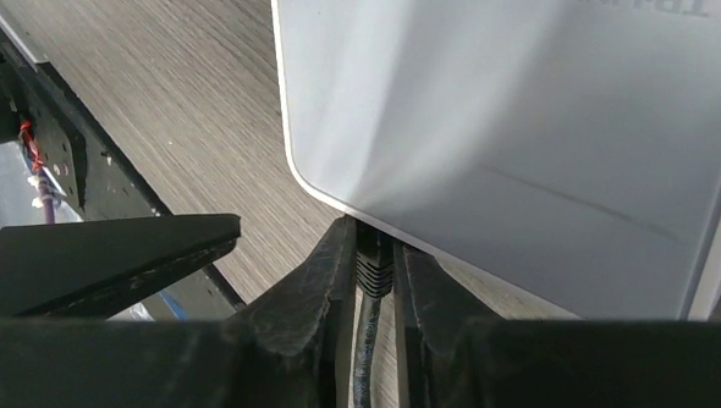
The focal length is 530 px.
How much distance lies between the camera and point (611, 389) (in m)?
0.031

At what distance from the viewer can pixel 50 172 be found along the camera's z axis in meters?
0.397

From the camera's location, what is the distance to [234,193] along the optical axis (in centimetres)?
22.6

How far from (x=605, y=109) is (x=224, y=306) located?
238 mm

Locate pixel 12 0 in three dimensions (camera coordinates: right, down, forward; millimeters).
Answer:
(-232, -136, 354)

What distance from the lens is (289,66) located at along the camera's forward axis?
129 mm

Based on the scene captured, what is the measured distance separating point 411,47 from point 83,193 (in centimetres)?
34.2

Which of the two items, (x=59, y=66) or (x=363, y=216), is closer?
(x=363, y=216)

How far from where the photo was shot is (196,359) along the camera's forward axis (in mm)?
37

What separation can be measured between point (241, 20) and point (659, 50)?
0.140m

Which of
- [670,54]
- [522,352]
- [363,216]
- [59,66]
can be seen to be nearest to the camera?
[522,352]

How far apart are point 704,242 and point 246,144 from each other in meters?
0.162

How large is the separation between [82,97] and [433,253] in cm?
28.6

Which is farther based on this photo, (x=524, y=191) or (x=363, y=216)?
(x=363, y=216)

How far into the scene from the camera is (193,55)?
0.681 feet

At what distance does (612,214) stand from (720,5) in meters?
0.033

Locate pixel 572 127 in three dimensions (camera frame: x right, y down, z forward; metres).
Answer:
(0.033, -0.012, 0.081)

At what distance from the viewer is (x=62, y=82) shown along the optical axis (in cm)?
35.3

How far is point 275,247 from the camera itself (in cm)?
21.7

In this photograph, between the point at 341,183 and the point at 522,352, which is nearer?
the point at 522,352

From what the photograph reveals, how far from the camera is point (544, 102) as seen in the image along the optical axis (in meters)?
0.083

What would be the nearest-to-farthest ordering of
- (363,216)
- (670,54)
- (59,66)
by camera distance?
(670,54) → (363,216) → (59,66)

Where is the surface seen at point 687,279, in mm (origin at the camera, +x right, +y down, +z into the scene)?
(49, 11, 77)
